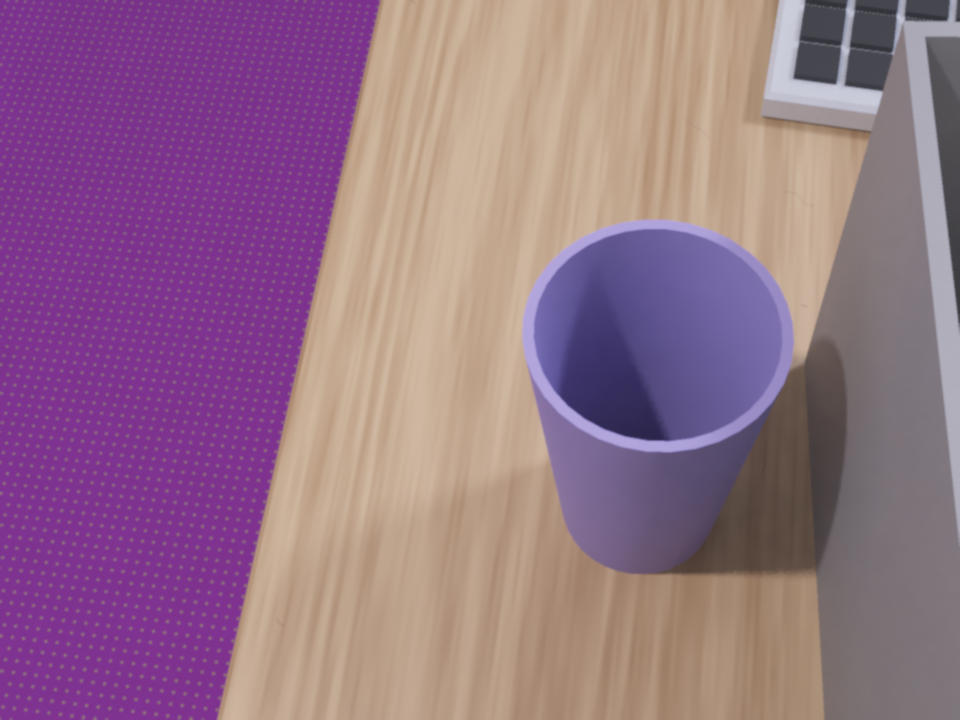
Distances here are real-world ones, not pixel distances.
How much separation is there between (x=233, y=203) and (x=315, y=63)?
194 millimetres

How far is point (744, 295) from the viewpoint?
0.414m

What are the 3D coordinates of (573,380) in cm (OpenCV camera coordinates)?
(2.8, 0.6, 45.4)

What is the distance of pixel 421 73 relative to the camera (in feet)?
1.924

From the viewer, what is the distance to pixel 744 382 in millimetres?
433

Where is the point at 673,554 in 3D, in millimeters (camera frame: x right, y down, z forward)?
(60, 61, 465)

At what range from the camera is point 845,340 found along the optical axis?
17.13 inches

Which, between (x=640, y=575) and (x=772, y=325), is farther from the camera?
(x=640, y=575)

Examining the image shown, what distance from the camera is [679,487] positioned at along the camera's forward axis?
15.91 inches

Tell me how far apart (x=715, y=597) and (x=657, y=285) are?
10.8cm

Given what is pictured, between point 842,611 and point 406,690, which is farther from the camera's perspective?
point 406,690

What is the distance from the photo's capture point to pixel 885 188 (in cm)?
38.3

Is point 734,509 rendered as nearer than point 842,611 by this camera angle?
No

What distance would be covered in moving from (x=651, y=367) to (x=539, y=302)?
0.075 meters

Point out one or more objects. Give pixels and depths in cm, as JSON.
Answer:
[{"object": "cup", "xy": [652, 373], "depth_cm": 46.8}]

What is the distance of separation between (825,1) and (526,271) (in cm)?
16.1

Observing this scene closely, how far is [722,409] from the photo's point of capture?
0.456m

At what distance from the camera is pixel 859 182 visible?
0.420 m
